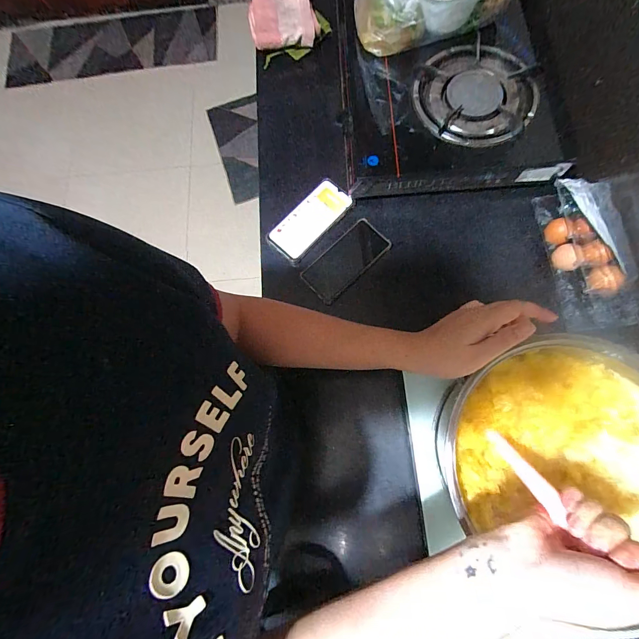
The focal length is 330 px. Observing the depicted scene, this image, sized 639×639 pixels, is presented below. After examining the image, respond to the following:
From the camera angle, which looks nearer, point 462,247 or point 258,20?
point 462,247

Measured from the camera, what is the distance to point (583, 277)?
509 mm

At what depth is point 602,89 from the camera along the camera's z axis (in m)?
0.526

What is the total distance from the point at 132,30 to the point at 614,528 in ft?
9.083

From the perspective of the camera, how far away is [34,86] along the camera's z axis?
1.975m

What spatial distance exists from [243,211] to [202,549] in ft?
5.176

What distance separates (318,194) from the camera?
0.620 metres

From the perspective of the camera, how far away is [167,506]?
0.215 metres

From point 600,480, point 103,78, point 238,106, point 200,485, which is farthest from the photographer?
point 103,78

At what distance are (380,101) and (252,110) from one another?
1292 mm

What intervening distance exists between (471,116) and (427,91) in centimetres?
8.6

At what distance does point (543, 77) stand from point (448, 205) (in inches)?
10.17

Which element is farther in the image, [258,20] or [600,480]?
[258,20]

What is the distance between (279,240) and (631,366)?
526mm

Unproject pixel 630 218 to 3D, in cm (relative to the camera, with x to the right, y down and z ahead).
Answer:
(52.0, -16.9, 51.6)

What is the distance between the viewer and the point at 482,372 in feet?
1.142

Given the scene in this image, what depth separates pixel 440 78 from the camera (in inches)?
21.22

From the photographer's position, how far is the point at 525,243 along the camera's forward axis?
575 mm

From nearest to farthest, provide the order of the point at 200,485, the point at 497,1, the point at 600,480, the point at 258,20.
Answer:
the point at 200,485 < the point at 600,480 < the point at 497,1 < the point at 258,20

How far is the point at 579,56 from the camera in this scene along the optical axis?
0.502 metres

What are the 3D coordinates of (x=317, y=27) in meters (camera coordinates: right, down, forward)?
(-0.003, -0.622, 0.686)

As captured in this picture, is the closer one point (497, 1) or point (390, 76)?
point (497, 1)

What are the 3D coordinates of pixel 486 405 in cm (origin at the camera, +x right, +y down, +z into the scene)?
(18.5, 9.3, 35.7)
